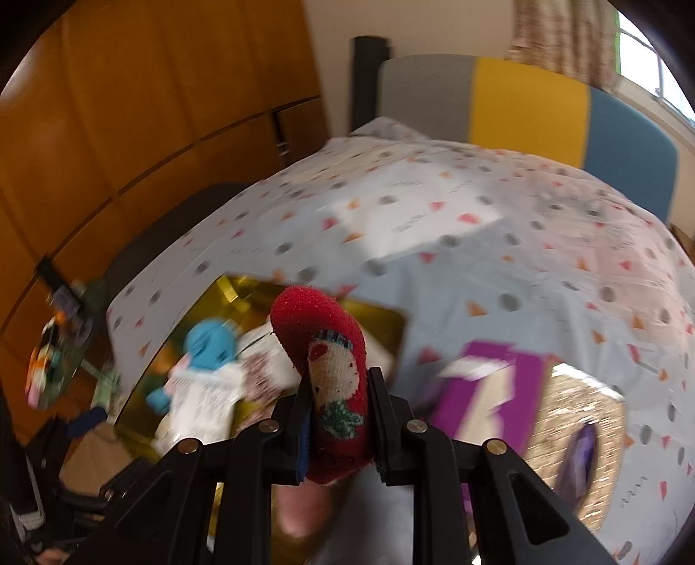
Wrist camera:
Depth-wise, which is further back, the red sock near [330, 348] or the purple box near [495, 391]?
The more distant is the purple box.
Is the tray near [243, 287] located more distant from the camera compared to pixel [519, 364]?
Yep.
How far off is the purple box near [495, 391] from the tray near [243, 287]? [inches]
I get 13.6 in.
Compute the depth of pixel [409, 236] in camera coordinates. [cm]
Its depth is about 41.5 cm.
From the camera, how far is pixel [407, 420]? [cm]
8.2 cm or so.
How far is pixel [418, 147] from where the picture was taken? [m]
Around 0.655 m.
